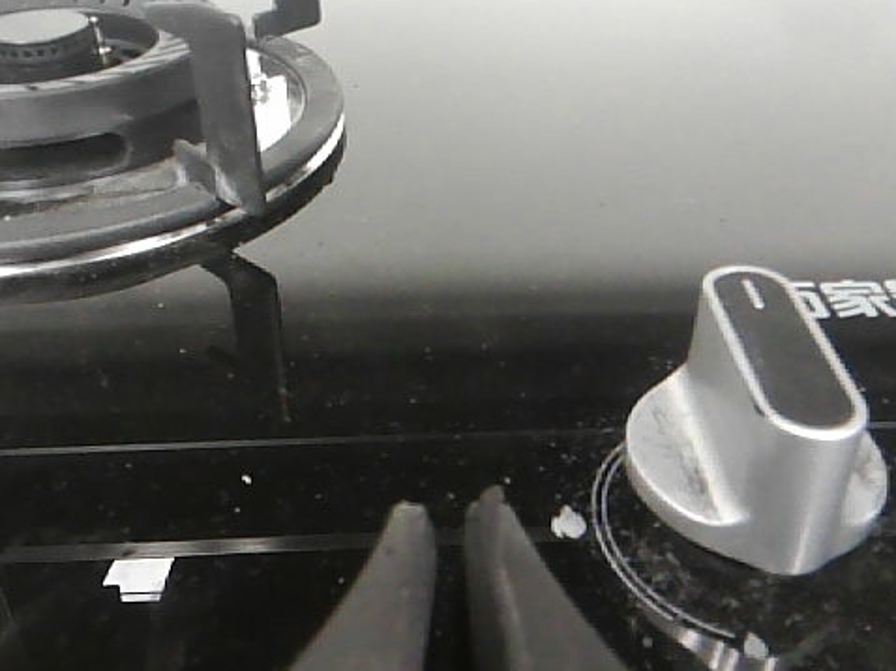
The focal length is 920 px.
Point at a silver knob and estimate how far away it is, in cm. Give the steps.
Location: (752, 454)
Edge pixels: (709, 547), (824, 336)
Size in pixels = sqrt((824 - 709)**2 + (547 - 336)**2) = 240 px
Actual size ~ 3.8 cm
Distance from the camera = focal length * actual size / size in pixels = 920 * 3.8 / 240 = 14.6 cm
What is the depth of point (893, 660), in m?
0.14
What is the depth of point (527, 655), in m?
0.07
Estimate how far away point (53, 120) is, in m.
0.27
